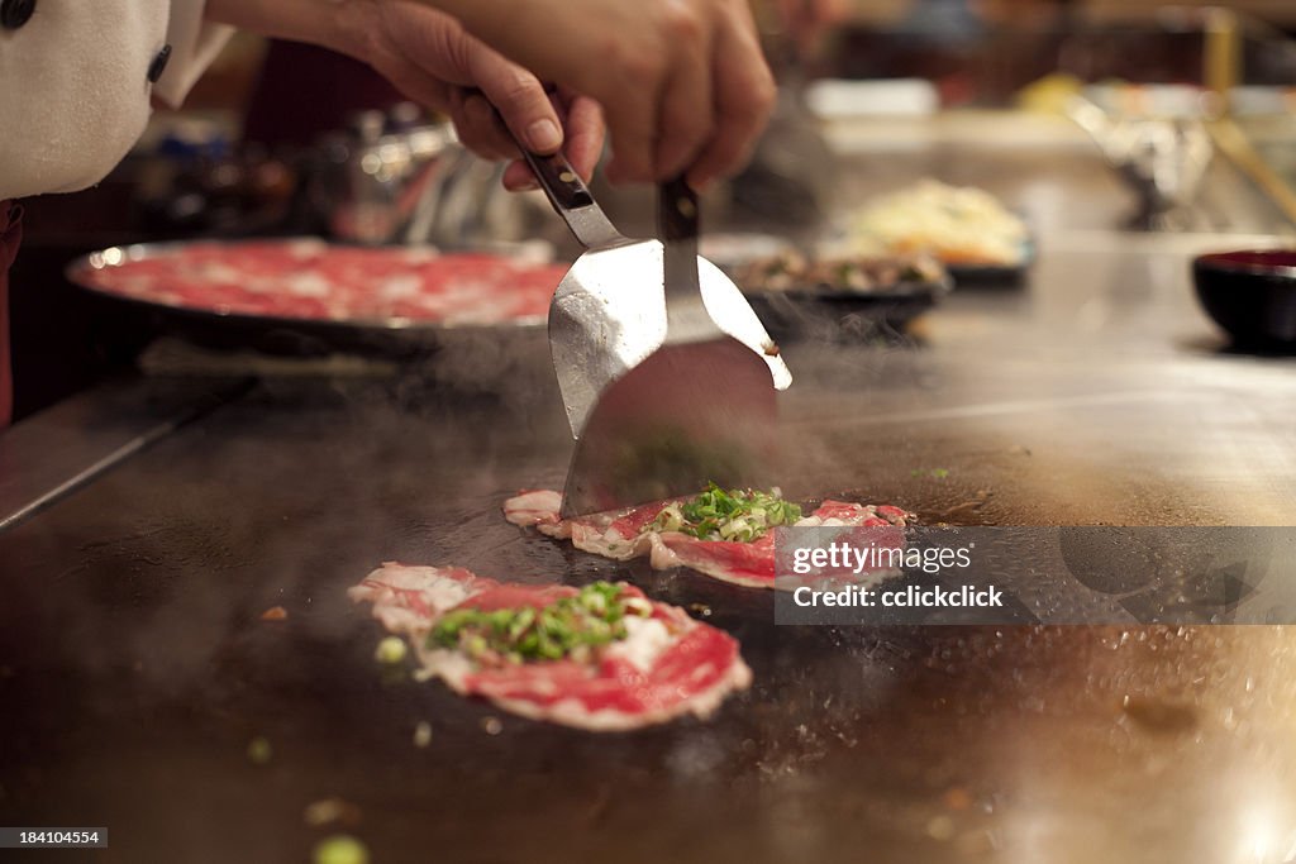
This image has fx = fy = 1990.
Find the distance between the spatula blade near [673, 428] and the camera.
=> Approximately 87.3 centimetres.
